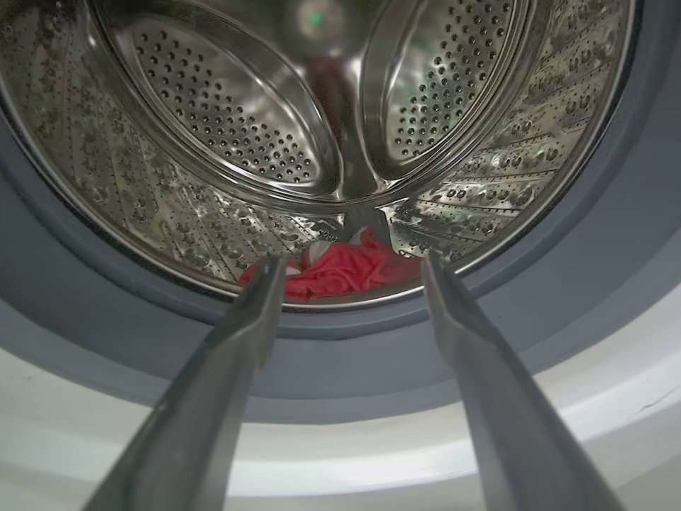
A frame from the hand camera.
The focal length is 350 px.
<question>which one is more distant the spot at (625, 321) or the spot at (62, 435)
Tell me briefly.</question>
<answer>The spot at (62, 435) is further.</answer>
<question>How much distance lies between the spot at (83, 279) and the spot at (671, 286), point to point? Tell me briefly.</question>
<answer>It comes to 288 mm.</answer>
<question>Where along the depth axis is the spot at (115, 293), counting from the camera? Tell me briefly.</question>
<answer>Somewhere near 202 mm.</answer>
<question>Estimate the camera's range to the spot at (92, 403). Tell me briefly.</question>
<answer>That's 221 mm.</answer>
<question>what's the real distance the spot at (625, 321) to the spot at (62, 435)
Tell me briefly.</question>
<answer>The distance is about 333 mm.</answer>
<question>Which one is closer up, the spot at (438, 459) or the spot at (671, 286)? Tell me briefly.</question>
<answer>The spot at (671, 286) sits closer.</answer>
